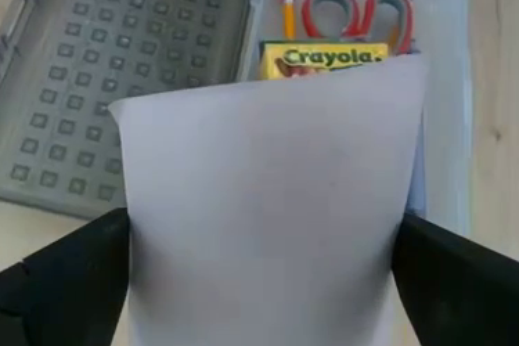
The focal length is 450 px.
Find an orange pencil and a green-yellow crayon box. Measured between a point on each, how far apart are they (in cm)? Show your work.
Orange pencil: at (288, 3), depth ≈ 32.3 cm
Green-yellow crayon box: at (331, 56), depth ≈ 26.0 cm
Gap across the image ≈ 5.4 cm
Depth gap = 32.3 − 26.0 = 6.3 cm
Distance = √(gap across the image² + depth gap²) = √(5.4² + 6.3²) = 8.3 cm
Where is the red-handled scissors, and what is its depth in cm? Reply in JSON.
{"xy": [372, 3], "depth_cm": 32.1}
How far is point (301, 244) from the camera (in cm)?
9.6
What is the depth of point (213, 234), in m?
0.10
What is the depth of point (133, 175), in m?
0.10
